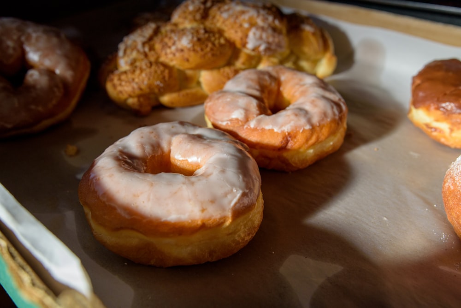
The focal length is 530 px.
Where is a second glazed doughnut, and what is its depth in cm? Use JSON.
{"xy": [280, 116], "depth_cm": 33.6}
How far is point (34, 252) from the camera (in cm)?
22.9
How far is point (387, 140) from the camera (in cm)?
38.2
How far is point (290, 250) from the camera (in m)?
0.291
